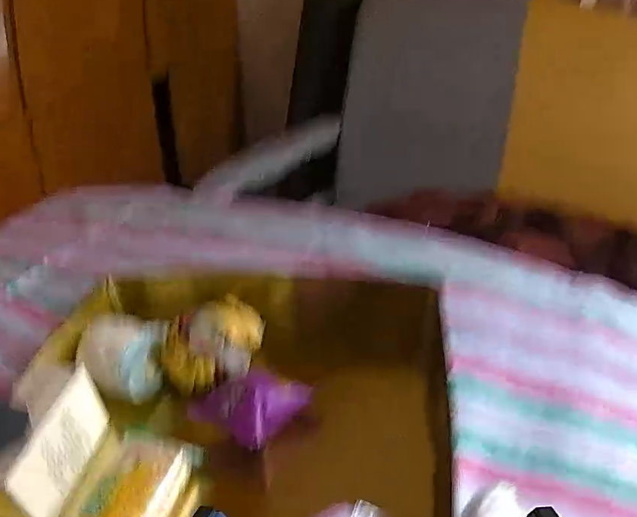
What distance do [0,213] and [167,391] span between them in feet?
2.648

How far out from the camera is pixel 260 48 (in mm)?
1406

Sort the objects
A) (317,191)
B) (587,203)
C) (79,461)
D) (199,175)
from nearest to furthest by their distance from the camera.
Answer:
(79,461), (587,203), (317,191), (199,175)

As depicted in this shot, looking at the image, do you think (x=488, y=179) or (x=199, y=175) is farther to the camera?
(x=199, y=175)

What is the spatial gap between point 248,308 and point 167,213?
31.5 centimetres

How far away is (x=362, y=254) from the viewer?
1.543ft

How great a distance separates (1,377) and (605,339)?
54.7 cm

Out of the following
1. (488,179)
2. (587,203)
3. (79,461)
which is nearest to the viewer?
(79,461)

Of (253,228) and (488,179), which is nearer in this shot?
(253,228)

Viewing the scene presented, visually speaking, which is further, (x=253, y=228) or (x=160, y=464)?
(x=253, y=228)

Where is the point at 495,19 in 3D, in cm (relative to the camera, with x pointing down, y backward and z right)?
(-53.7, -85.5, 34.4)

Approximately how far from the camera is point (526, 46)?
832 mm

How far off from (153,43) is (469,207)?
95.4cm

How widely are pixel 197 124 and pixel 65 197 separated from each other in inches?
24.86

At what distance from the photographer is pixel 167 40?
115.4 centimetres

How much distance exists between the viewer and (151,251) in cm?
52.6

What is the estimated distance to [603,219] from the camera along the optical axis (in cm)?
81.6

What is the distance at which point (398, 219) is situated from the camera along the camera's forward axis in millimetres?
724

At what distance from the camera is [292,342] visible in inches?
13.92

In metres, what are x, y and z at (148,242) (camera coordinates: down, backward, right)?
(-0.028, -0.550, -0.208)

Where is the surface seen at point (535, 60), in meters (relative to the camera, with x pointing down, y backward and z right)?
(-0.435, -0.828, 0.415)

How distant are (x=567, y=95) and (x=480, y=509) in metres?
0.878

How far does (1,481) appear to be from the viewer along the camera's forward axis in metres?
0.187
